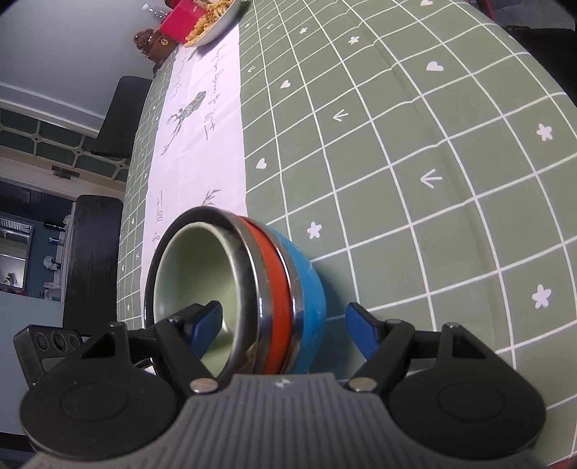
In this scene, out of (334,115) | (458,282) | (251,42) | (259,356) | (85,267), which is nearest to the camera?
(259,356)

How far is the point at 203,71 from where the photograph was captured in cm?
46.3

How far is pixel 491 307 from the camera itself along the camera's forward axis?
0.395ft

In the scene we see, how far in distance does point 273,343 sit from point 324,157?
172 millimetres

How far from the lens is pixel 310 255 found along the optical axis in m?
0.215

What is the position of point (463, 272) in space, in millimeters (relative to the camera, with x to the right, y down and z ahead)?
(108, 17, 137)

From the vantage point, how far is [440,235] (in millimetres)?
151

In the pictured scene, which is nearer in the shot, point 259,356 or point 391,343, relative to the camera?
point 391,343

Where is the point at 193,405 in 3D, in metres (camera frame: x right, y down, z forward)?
(-0.019, 0.035, 0.048)

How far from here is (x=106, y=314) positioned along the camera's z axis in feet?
1.958

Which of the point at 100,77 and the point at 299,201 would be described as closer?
the point at 299,201

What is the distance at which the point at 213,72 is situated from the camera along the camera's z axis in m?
0.430

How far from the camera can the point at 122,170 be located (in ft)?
5.581

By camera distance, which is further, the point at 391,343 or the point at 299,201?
the point at 299,201

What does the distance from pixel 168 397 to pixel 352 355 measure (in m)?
0.152

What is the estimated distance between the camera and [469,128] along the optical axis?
5.62 inches

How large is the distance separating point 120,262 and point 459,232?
641 millimetres

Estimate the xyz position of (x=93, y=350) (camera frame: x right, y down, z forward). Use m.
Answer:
(-0.057, 0.032, 0.061)

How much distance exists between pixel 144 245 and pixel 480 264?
496 millimetres

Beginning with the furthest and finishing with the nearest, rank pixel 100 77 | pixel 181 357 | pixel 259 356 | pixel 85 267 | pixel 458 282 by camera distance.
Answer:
pixel 100 77, pixel 85 267, pixel 458 282, pixel 259 356, pixel 181 357

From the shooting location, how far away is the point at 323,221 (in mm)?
213

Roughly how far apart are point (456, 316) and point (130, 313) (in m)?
0.534

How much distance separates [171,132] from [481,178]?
1.770 feet
